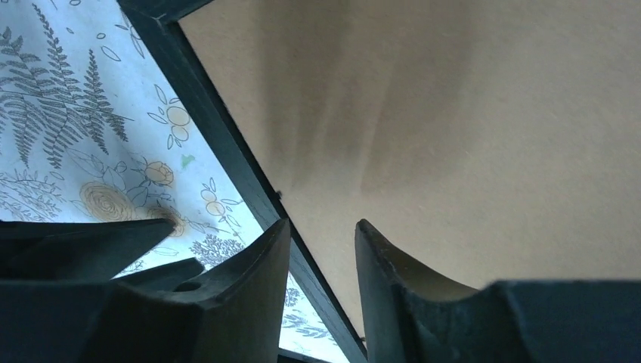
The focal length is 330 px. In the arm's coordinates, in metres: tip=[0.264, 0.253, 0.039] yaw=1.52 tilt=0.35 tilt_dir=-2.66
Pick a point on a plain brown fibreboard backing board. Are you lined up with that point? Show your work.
Plain brown fibreboard backing board: pixel (437, 115)
Where the gripper would land: (330, 195)
Offset right in the image ≈ 0.045 m
Offset up in the image ≈ 0.046 m
Image right, in the arm's axes = (cos(yaw), sin(yaw)) = (cos(1.52), sin(1.52)) = (0.051, 0.999)
Image up, in the arm's axes = (-sin(yaw), cos(yaw)) = (-0.999, 0.051)
Move = offset right × image right + offset up × image up = 0.045 × (0.051, 0.999) + 0.046 × (-0.999, 0.051) = (-0.044, 0.047) m
Goal = tip + move = (0.264, 0.253) + (-0.044, 0.047) = (0.220, 0.300) m
Distance to move = √((-0.044)² + 0.047²) = 0.064 m
Lined up (within 0.02 m)? 0.064 ≥ 0.02, so no
